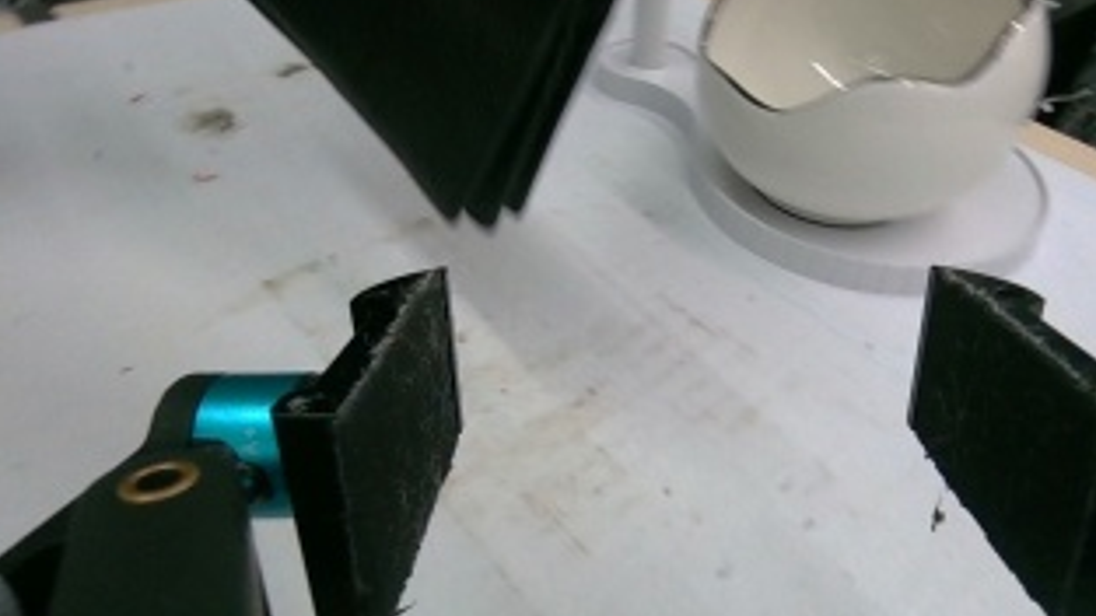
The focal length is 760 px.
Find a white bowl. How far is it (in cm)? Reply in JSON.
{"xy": [870, 40], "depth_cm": 34.7}
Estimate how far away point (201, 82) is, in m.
0.419
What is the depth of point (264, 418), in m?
0.081
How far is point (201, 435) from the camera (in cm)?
8.1
